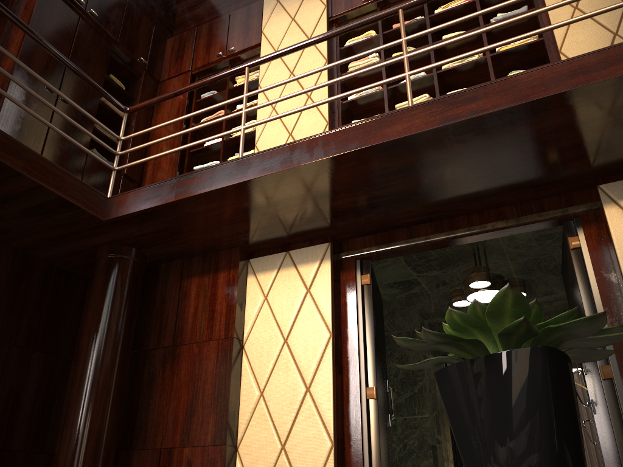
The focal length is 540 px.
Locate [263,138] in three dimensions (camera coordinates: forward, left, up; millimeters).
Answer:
(3989, 358, 704)

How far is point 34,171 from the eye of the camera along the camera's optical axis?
285 centimetres

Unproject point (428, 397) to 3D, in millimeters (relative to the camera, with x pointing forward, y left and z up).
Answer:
(4277, -924, -1305)

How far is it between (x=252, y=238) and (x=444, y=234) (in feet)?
3.90

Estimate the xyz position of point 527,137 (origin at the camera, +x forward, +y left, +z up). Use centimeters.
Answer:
(250, -100, 45)

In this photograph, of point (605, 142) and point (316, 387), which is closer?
point (605, 142)

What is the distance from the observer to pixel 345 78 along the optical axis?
2.89 meters

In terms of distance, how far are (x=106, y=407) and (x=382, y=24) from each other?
10.9 feet

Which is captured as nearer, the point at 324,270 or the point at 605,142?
the point at 605,142

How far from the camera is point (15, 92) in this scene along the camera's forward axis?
3.58m

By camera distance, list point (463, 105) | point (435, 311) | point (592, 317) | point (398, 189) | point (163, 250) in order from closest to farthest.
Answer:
point (592, 317) < point (463, 105) < point (398, 189) < point (163, 250) < point (435, 311)

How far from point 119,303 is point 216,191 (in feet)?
3.45

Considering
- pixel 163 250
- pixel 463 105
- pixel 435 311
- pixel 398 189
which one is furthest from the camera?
pixel 435 311

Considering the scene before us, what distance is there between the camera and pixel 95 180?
4.07 meters

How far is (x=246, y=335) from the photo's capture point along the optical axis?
3332 millimetres

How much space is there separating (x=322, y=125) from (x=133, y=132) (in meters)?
1.74

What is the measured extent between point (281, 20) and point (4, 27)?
2.06 m

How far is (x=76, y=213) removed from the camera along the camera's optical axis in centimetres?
315

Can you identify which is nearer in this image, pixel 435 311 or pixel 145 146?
pixel 145 146

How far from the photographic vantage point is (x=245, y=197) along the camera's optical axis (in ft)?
9.78

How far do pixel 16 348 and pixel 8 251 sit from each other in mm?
627

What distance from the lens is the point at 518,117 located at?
2375mm

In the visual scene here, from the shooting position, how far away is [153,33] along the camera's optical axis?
198 inches
